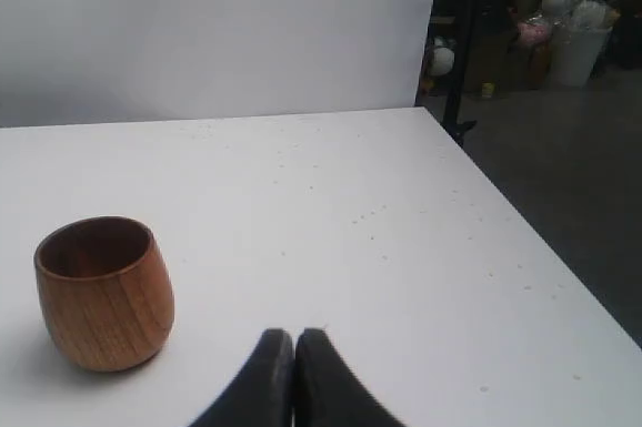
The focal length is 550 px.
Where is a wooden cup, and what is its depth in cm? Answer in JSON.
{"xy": [104, 291], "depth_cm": 29.5}
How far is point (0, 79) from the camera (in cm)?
66.5
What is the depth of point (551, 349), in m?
0.359
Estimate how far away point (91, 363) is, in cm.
31.9
